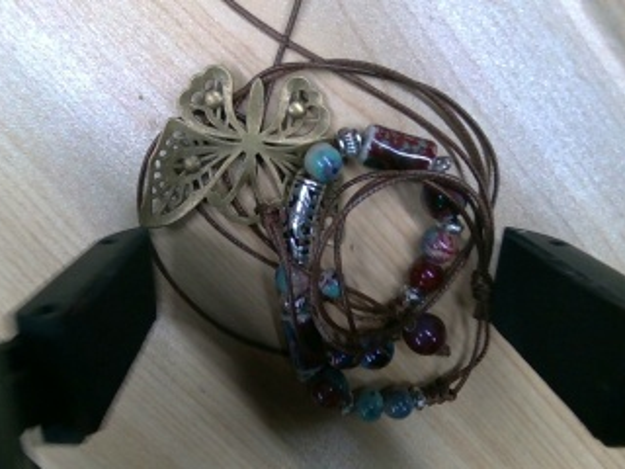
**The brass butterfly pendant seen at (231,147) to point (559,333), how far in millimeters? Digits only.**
72

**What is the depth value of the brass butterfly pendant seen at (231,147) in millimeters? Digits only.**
92

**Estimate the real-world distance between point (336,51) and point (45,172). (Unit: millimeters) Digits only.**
72

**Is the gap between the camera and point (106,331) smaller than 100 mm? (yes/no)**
yes

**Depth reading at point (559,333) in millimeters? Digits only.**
75

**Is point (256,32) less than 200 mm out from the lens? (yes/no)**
yes

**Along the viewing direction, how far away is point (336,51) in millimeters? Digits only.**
92

